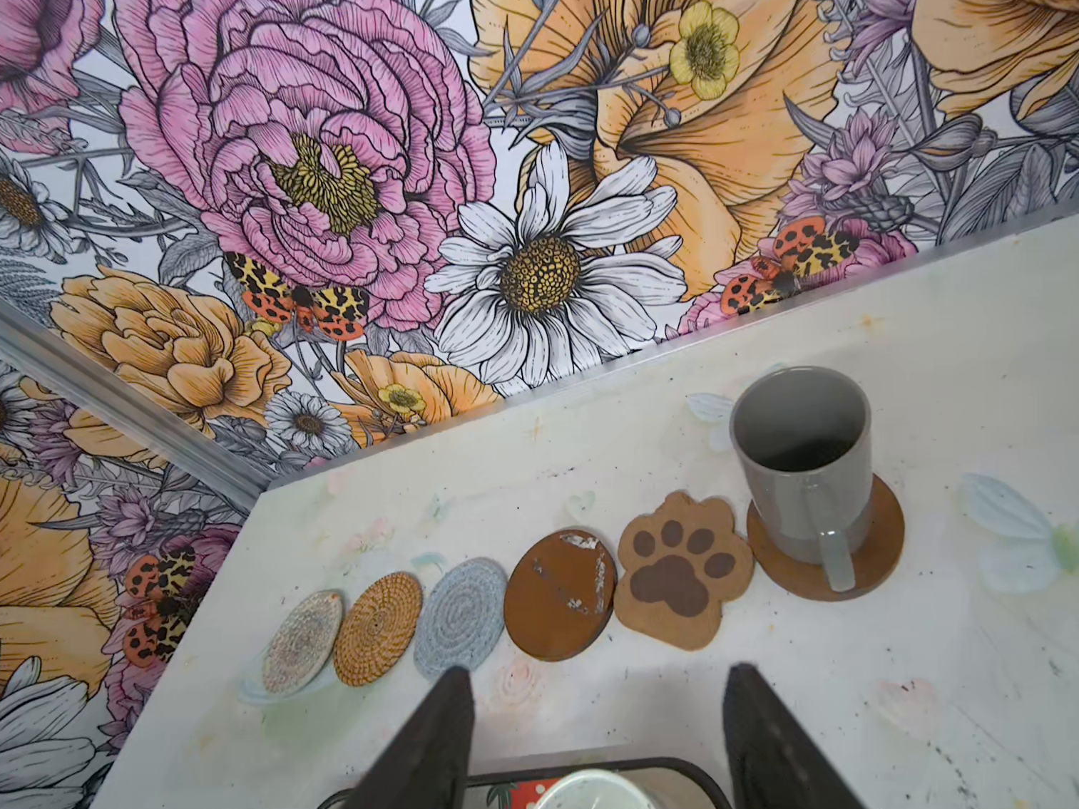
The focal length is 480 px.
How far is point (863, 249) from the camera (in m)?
0.531
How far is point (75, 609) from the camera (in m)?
0.600
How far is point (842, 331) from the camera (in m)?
0.482
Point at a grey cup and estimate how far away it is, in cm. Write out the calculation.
Position in the image: (799, 417)
Edge pixels: (798, 367), (804, 562)
Size in pixels = sqrt((804 - 798)^2 + (562 - 367)^2) = 195 px
True size ≈ 13.0 cm
Distance from the camera = focal length * true size / size in pixels = 480 * 13.0 / 195 = 32.0 cm
